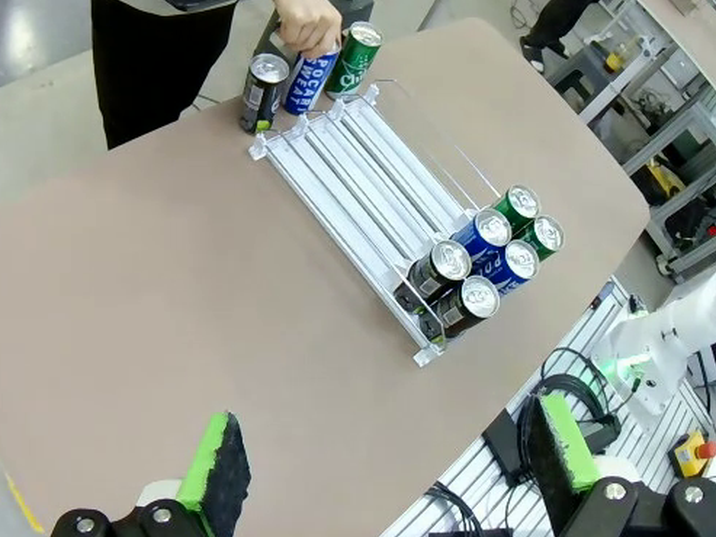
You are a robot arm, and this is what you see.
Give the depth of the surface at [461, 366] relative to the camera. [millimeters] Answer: 697 millimeters
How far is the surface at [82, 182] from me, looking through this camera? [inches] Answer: 24 inches
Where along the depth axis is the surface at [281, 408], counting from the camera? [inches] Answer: 23 inches
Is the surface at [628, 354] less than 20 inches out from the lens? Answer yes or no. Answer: no
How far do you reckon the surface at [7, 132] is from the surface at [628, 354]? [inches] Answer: 77 inches
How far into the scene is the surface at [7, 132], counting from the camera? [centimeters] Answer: 150 centimeters
